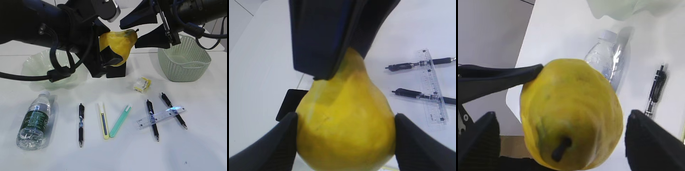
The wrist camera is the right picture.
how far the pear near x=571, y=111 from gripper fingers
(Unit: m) 0.009 m
